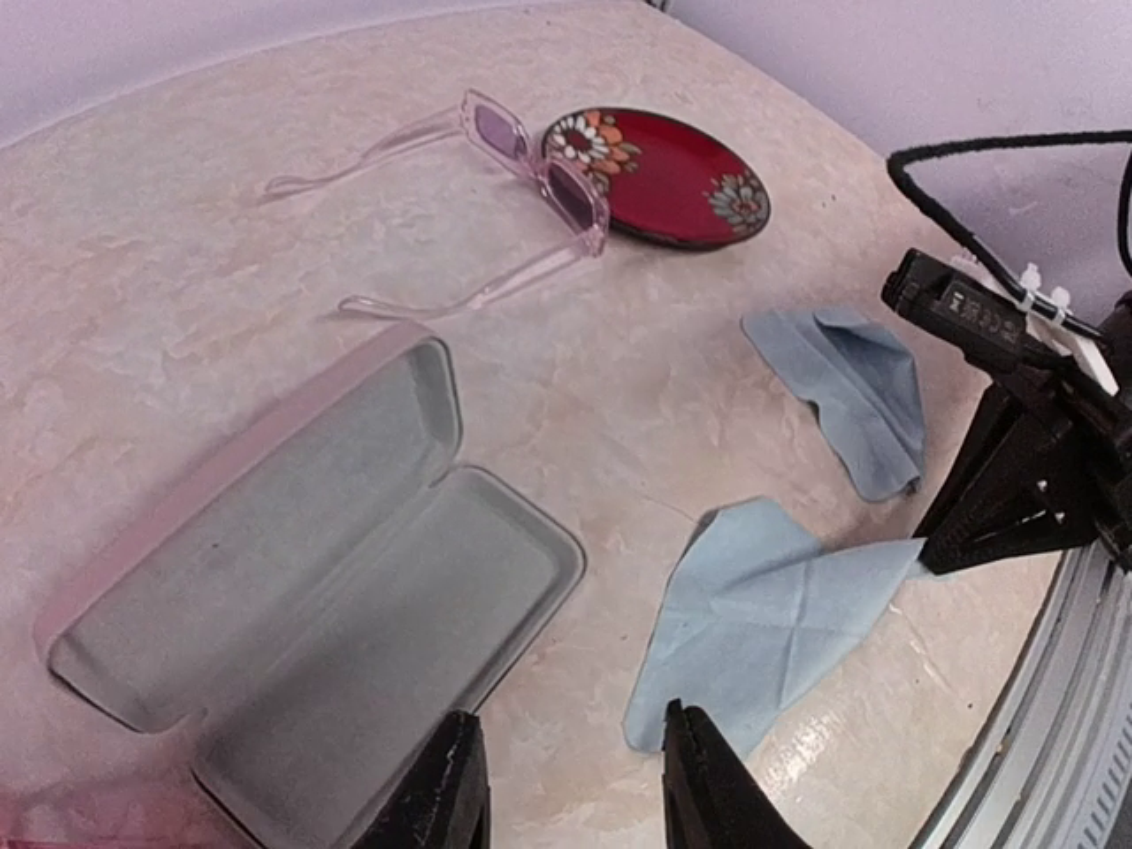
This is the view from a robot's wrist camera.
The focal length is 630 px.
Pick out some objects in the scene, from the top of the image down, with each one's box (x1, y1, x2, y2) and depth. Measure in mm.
1. pink sunglasses: [264, 90, 610, 320], 375 mm
2. red floral plate: [541, 108, 771, 249], 404 mm
3. pink glasses case: [35, 324, 584, 849], 219 mm

